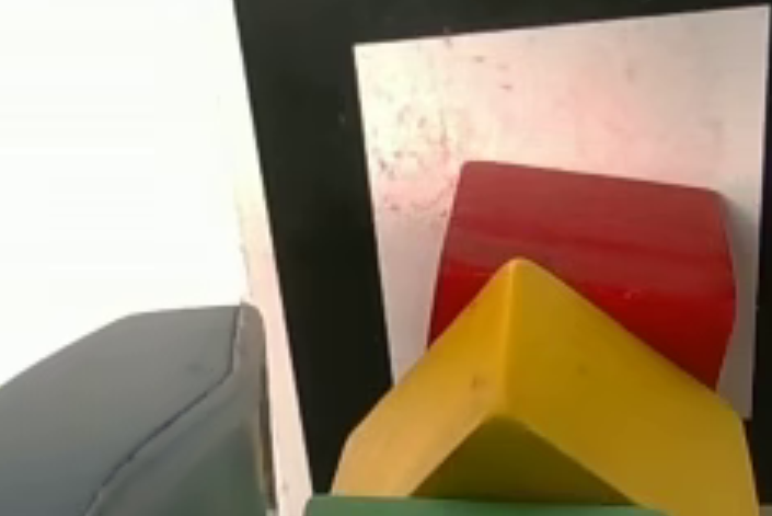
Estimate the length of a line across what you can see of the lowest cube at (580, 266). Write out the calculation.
Real size ~ 4.0 cm
Endpoints: (445, 244), (737, 292)
Size in the image = sqrt((737 - 445)**2 + (292 - 244)**2) = 296 px
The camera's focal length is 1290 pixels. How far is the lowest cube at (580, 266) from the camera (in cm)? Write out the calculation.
Depth = focal length * real size / size in the image = 1290 * 4.0 / 296 = 17.4 cm
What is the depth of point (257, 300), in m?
0.229
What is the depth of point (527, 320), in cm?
15.5
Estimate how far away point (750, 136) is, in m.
0.196
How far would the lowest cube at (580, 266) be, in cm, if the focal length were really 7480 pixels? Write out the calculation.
Depth = focal length * real size / size in the image = 7480 * 4.0 / 296 = 101.1 cm
